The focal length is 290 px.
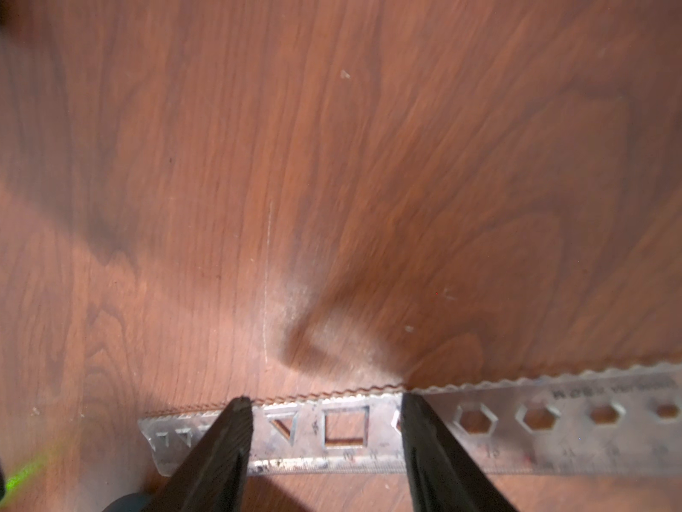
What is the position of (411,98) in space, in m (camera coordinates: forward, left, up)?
(0.076, -0.019, 0.039)

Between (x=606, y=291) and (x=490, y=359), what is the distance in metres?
0.03

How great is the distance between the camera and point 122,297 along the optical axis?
0.400 ft

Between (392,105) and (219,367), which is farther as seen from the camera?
(219,367)

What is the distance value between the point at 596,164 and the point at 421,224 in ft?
0.14

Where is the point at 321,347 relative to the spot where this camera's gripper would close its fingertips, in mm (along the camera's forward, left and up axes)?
(7, 5, 19)

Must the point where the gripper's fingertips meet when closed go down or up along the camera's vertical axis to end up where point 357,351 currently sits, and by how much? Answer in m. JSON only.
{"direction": "up", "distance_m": 0.019}

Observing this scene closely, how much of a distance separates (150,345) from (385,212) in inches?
4.58

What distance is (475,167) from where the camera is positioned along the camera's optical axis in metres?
0.08

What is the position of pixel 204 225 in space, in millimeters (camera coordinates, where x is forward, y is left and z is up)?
(102, 49, 10)

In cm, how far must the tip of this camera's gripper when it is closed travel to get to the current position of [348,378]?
1.3

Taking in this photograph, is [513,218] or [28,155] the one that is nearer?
[513,218]

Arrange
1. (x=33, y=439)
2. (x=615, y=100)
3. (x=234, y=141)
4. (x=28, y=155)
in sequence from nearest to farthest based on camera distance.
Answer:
(x=615, y=100) → (x=234, y=141) → (x=28, y=155) → (x=33, y=439)

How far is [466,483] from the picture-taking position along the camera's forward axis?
0.07 meters

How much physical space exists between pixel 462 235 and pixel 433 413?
0.05 m

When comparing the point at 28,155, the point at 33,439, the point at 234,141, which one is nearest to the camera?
the point at 234,141

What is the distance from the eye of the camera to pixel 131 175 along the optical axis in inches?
4.10

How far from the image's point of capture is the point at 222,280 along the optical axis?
10.6 cm

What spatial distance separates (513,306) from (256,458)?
0.389ft

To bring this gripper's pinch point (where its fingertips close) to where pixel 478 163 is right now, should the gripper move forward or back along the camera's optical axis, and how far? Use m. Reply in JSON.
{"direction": "back", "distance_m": 0.020}

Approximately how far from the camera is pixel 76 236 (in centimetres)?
11.9

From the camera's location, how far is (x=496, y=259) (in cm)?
8.1

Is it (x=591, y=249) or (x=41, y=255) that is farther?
(x=41, y=255)

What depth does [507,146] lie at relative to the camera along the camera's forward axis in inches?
2.89

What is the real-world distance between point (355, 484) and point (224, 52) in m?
0.15

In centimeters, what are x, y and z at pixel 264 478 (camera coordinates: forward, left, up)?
(12.8, 3.4, -9.3)

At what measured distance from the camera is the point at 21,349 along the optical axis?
15.2cm
